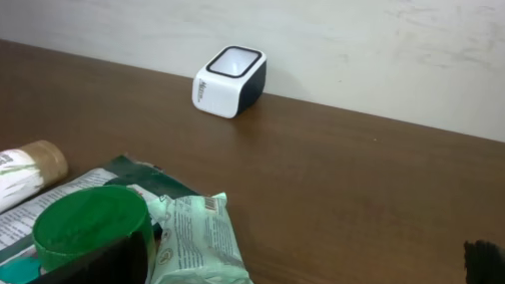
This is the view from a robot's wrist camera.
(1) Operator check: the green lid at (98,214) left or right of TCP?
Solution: Left
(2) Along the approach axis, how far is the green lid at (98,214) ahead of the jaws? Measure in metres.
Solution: 0.103 m
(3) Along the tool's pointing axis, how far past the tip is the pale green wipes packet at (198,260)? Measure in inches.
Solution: 4.4 in
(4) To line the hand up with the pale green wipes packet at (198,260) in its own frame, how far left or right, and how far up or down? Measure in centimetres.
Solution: 7.7 cm to the left, 11.4 cm down
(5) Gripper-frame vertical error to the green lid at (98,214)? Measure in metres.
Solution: 0.065 m down
